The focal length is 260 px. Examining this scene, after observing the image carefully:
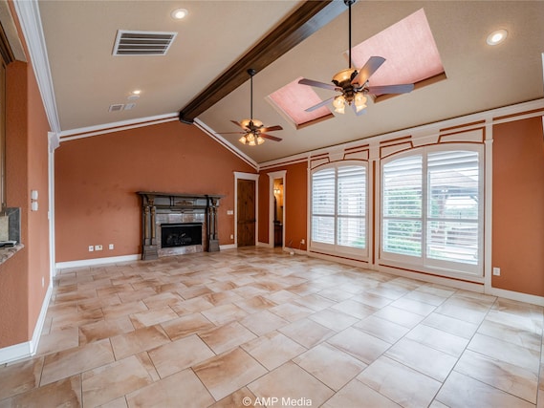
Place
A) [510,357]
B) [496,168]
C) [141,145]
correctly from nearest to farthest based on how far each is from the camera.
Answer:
[510,357]
[496,168]
[141,145]

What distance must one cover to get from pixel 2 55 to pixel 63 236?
14.5ft

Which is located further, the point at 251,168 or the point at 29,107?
the point at 251,168

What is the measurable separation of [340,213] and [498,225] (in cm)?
295

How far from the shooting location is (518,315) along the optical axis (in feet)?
10.5

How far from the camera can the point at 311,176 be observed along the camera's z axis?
7006 millimetres

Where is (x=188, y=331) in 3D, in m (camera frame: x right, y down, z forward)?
(-0.89, 1.36, 2.82)

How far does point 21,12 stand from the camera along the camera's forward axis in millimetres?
2104

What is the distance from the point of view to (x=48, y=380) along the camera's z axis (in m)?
2.04

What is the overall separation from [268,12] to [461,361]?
4.07 m

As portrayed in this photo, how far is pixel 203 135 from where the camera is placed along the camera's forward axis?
7460 millimetres

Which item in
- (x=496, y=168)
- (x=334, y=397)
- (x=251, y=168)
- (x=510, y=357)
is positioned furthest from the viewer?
(x=251, y=168)

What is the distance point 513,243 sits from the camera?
12.3 feet

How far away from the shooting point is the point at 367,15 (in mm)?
3048

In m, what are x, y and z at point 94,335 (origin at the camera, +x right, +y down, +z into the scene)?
(-1.83, 1.36, 2.72)

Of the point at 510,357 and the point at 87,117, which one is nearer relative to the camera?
the point at 510,357

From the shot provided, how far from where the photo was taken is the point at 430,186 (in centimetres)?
459

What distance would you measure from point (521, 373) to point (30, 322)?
4.27 meters

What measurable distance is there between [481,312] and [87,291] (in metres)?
5.59

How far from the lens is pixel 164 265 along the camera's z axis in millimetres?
5841

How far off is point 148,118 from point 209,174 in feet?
6.89

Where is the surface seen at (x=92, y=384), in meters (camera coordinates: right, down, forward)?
(-1.35, 1.36, 1.99)

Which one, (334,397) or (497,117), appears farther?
(497,117)
